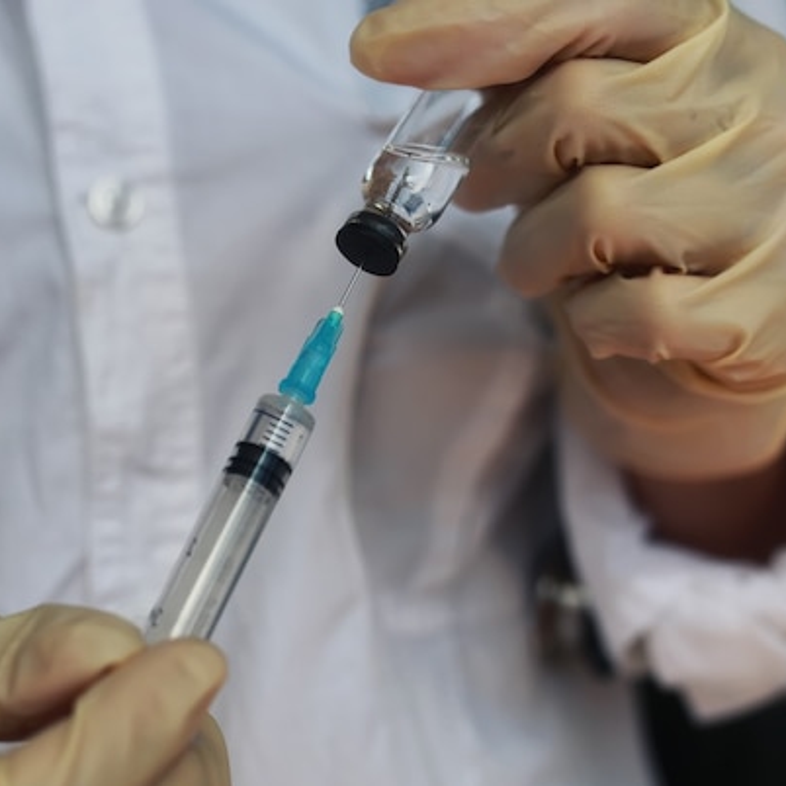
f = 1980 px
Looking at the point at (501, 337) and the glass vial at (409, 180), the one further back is the point at (501, 337).
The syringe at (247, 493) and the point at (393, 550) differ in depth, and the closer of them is the syringe at (247, 493).
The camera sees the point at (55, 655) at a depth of 30.6 centimeters.
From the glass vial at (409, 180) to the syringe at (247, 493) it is 6.3 centimeters.
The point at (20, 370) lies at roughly 40.9 centimeters from the camera.
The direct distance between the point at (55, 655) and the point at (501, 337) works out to 15.3 centimeters.
